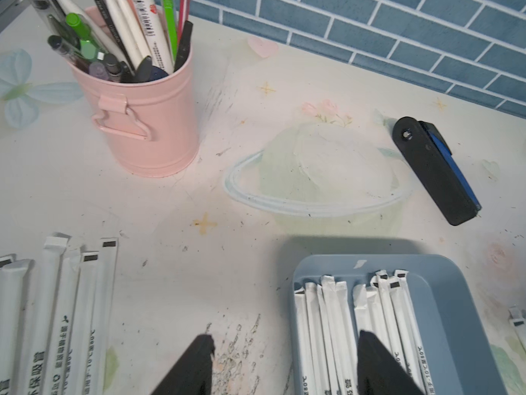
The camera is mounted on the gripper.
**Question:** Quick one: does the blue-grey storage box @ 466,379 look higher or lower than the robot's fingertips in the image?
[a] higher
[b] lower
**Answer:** b

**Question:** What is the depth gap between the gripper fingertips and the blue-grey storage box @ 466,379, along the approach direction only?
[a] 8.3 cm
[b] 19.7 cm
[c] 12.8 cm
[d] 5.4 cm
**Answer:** a

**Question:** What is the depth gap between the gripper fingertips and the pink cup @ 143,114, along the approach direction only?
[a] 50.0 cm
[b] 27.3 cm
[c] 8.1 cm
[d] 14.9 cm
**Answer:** d

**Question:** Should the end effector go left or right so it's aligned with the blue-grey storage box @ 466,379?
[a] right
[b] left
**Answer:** a

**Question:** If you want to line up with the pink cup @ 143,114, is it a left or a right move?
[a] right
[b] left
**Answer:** b

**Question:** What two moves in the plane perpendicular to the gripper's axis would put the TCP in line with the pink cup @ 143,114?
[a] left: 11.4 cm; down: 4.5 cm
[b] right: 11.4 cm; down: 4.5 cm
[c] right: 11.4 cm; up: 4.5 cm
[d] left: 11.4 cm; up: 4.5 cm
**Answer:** d

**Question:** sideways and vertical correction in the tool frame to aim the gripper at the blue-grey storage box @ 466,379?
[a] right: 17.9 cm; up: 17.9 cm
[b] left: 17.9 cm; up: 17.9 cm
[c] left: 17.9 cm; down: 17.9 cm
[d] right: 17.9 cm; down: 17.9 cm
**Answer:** d

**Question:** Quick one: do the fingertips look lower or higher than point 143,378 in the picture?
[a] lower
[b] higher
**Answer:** b

